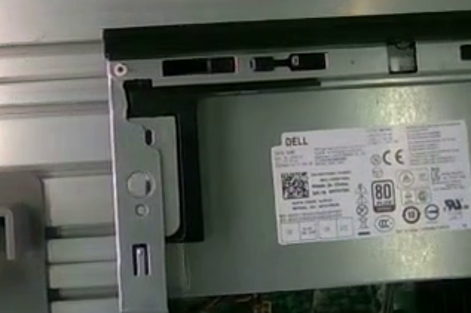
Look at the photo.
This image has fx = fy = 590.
[request] How much jaw opening does the power supply label require in millimetres?
[reply] 41 mm
[request] What's the real length of the power supply label, longest dimension in millimetres?
[reply] 77 mm
[request] Range to the power supply label in millimetres?
[reply] 224 mm
